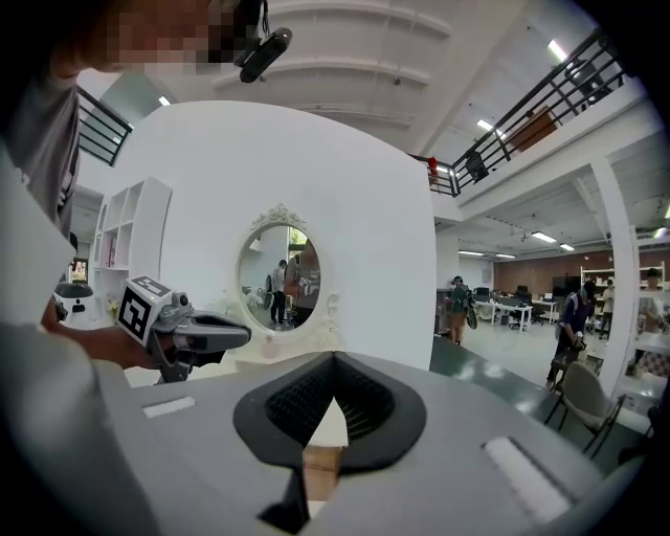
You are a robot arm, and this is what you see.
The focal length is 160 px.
For this image, determine the depth of the surface at (364, 211).
Options: 152.7 cm | 84.5 cm
84.5 cm
Which of these two is further from the camera: the surface at (465, 288), the surface at (191, 278)?
Options: the surface at (465, 288) | the surface at (191, 278)
the surface at (465, 288)
Can you tell if the surface at (438, 311) is closer to the camera than the surface at (430, 204)?
Options: No | Yes
No
Please determine whether the surface at (478, 258) is closer to the camera than the surface at (277, 265).
Options: No | Yes
No
Distance between the surface at (364, 211) and the surface at (478, 258) please
Options: 317.5 cm | 589.2 cm
589.2 cm
